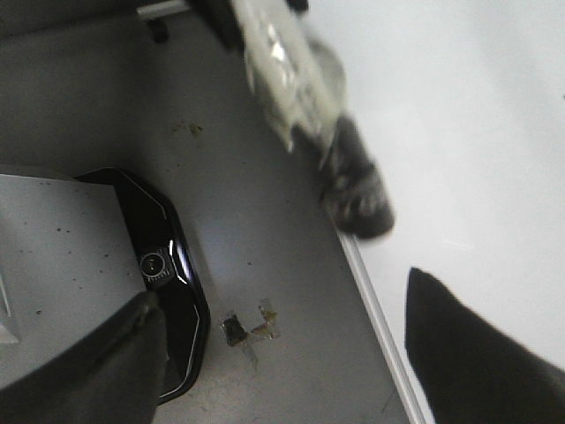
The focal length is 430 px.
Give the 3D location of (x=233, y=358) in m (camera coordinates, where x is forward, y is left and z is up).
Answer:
(1.014, 0.107, -0.362)

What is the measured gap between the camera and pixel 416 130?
356 mm

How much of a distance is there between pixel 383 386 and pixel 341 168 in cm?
99.8

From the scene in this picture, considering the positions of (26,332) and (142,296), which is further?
(26,332)

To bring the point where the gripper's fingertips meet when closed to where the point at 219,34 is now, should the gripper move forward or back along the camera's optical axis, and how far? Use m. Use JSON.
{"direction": "forward", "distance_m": 0.074}

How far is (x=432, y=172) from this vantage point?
1.166 feet

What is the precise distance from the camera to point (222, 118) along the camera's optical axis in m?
1.129

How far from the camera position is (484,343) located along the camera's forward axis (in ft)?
0.269

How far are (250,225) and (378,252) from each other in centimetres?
70.5

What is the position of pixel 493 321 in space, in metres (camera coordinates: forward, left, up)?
(0.363, -0.176, -0.099)

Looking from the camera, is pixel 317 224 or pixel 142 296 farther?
pixel 317 224

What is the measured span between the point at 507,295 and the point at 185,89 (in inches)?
38.01

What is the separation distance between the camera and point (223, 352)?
1.014m

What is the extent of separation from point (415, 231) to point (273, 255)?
0.716 meters

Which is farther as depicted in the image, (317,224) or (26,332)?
(317,224)

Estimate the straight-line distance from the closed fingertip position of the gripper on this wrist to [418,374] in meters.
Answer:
0.034

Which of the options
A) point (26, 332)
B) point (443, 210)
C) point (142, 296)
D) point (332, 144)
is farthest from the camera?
point (26, 332)

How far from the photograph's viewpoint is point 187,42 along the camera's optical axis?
45.84 inches

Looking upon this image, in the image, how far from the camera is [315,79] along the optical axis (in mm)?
170

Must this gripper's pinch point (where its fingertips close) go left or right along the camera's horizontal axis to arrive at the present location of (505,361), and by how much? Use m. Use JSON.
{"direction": "right", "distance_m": 0.036}

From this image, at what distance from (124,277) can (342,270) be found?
0.520 metres

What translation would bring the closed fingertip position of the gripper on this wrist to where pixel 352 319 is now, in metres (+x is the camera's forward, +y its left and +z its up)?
(0.939, -0.173, -0.252)

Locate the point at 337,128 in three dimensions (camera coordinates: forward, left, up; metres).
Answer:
(0.172, -0.023, 0.029)

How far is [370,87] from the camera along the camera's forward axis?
361 millimetres

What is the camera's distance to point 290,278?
106.0 centimetres

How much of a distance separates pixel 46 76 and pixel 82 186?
0.489m

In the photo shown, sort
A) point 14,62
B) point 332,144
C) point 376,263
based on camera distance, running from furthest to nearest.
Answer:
1. point 14,62
2. point 376,263
3. point 332,144
